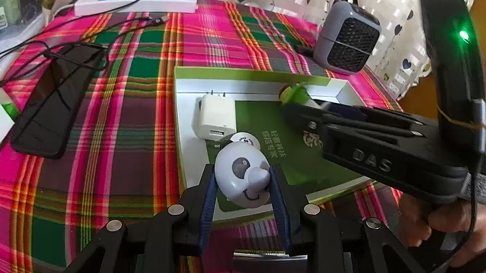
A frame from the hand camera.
### If you swept your eyes down from the top edge of the picture, which of the power strip or the white panda-face toy would you come to first?
the power strip

### Discarding the one that sits lower in the picture, which of the white panda-face toy or the power strip is kept?
the power strip

